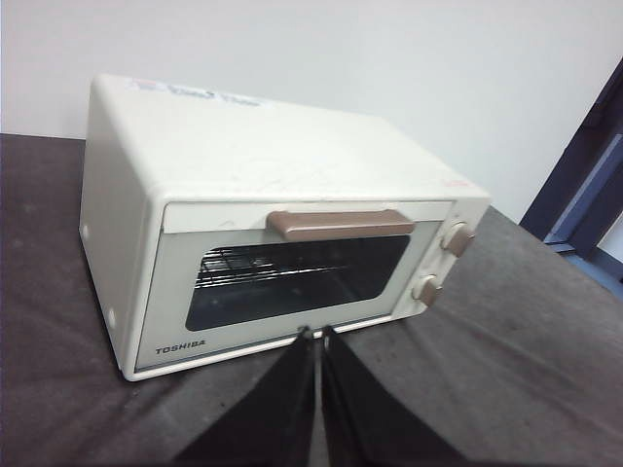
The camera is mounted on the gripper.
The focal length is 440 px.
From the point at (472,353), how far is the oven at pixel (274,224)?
39.2 cm
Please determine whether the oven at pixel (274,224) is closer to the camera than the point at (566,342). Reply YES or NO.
YES
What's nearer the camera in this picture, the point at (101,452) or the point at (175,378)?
the point at (101,452)
